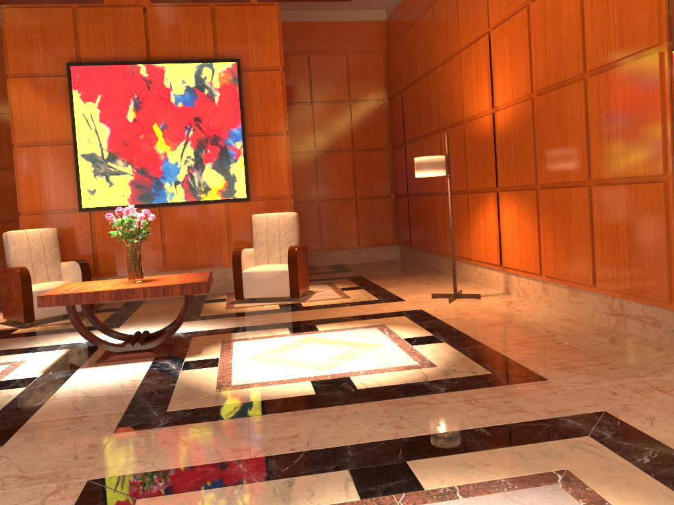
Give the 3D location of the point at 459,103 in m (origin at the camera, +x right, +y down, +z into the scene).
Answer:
(1.41, -1.72, 6.77)

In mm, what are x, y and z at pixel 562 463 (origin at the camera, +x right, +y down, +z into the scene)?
(861, 809, 2302)

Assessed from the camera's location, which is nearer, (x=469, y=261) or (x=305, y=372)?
(x=305, y=372)

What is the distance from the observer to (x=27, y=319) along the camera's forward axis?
5.96 m

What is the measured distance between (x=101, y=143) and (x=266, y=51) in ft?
7.47

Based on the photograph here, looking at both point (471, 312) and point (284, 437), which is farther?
point (471, 312)

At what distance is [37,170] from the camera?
6914 mm

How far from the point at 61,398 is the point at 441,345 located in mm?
2463

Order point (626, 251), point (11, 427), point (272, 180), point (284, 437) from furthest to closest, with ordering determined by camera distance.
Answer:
point (272, 180), point (626, 251), point (11, 427), point (284, 437)

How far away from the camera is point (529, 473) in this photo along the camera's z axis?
7.37ft

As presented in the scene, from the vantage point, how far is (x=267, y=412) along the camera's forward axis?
3.08 meters

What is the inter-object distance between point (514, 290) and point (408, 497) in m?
4.12

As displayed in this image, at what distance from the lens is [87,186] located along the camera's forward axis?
6.96 metres

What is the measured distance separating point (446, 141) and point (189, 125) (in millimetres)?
3167

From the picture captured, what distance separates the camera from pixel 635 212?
394 centimetres

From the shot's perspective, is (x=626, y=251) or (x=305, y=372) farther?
(x=626, y=251)

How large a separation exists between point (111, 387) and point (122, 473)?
52.0 inches

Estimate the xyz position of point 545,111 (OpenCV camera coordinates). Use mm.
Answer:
(1753, -1185, 4941)

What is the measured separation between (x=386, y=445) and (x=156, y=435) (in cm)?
111

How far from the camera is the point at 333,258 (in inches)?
388

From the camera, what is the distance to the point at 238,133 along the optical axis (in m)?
7.20

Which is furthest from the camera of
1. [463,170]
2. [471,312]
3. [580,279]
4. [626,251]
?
[463,170]

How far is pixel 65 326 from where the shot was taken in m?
5.84
